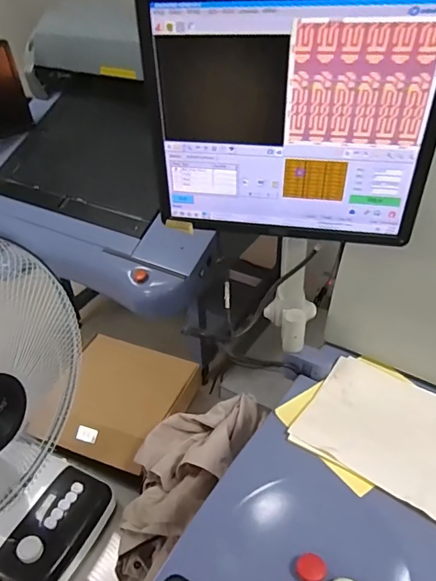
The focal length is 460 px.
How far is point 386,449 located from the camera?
0.721 meters

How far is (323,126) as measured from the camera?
61.8 centimetres

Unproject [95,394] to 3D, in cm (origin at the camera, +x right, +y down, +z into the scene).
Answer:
(-29.2, 25.1, 105.6)

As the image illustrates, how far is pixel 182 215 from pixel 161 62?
204 mm

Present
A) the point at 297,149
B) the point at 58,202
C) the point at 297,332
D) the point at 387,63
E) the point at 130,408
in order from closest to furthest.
1. the point at 387,63
2. the point at 297,149
3. the point at 297,332
4. the point at 130,408
5. the point at 58,202

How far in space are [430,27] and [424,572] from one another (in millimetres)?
660

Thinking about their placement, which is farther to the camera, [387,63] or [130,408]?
[130,408]

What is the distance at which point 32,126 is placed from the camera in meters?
1.914

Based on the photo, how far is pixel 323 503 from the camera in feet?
2.156

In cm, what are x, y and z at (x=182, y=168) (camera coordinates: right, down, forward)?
(-5.3, -17.1, 69.4)

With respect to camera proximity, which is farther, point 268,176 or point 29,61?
point 29,61

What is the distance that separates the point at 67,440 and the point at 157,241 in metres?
0.676

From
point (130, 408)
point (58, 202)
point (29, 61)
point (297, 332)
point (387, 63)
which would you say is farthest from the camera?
point (29, 61)

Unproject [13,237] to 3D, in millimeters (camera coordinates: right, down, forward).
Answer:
(-738, -179, 1675)

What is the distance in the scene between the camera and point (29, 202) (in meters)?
1.705

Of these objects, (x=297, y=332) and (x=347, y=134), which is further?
(x=297, y=332)

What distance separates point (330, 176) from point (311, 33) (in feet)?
0.550

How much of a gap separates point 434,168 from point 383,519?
1.832ft

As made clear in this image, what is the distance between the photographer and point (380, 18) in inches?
21.48

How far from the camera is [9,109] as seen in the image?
6.165 ft

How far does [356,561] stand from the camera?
598 mm

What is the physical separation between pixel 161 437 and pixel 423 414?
50.7cm

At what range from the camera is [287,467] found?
697 millimetres
